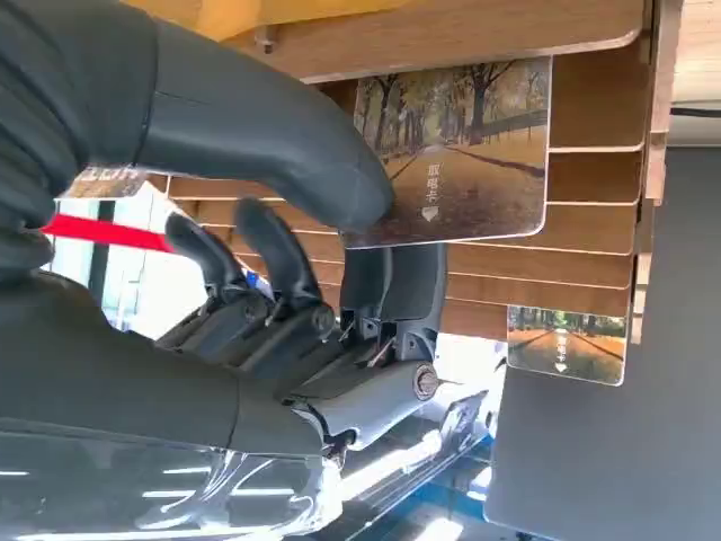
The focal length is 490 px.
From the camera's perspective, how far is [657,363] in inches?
10.36

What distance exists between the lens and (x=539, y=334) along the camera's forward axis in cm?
23.0

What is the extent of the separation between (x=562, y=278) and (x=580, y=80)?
0.086 m

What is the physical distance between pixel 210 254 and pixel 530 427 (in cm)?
20.0

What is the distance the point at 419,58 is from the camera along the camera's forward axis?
114 millimetres

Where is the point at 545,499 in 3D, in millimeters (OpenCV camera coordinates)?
(100, 124, 255)

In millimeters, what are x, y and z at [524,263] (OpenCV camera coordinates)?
(67, -3, 195)

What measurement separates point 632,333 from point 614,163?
9.9 cm

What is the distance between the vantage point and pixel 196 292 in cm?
360.6

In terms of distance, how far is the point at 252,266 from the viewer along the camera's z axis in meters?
0.284

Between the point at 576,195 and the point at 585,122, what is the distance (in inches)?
1.16

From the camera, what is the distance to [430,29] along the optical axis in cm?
11.3

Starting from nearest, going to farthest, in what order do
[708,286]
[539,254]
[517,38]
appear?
[517,38] → [539,254] → [708,286]

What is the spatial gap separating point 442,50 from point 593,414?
230mm

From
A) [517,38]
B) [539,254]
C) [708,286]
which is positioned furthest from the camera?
[708,286]

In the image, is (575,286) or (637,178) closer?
(637,178)

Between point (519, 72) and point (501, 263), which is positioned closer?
point (519, 72)

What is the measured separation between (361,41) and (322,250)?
0.133 metres

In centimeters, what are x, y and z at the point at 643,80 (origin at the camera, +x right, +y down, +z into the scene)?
(6.9, -4.6, 11.4)

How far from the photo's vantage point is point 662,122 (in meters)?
0.109

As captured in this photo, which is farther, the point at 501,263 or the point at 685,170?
the point at 685,170

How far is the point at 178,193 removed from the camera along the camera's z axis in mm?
236

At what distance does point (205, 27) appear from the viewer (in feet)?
0.501
